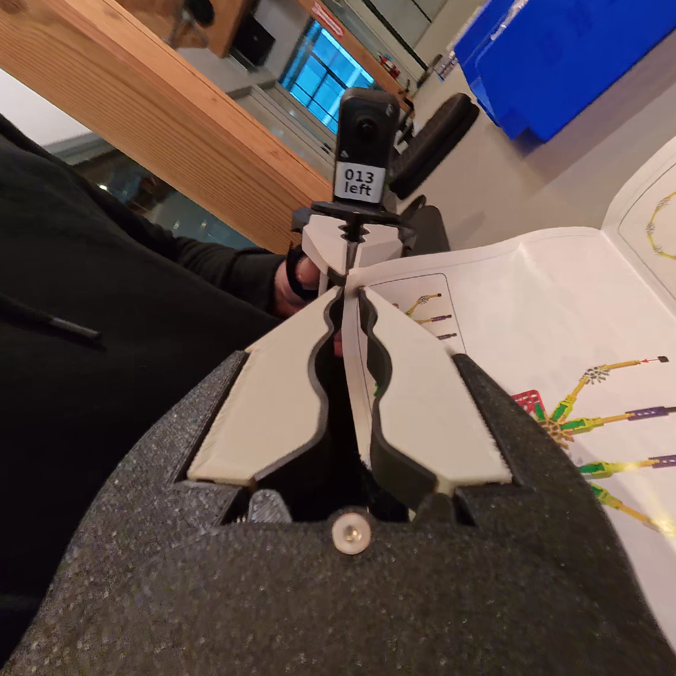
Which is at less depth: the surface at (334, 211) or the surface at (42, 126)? surface at (334, 211)
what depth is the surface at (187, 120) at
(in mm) 612
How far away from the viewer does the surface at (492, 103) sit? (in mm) 276
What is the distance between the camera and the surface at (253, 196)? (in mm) 694
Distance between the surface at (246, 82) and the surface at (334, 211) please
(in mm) 5647
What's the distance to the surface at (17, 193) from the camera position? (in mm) 221
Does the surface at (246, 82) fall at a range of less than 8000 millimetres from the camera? yes
